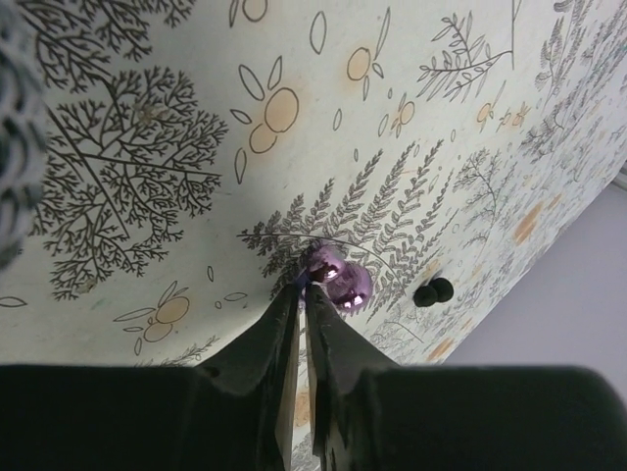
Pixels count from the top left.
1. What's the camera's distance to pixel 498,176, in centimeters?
23.6 centimeters
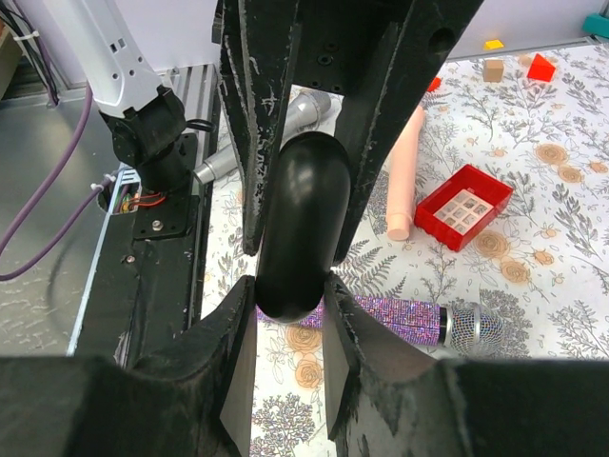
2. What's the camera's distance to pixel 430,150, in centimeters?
58.0 centimeters
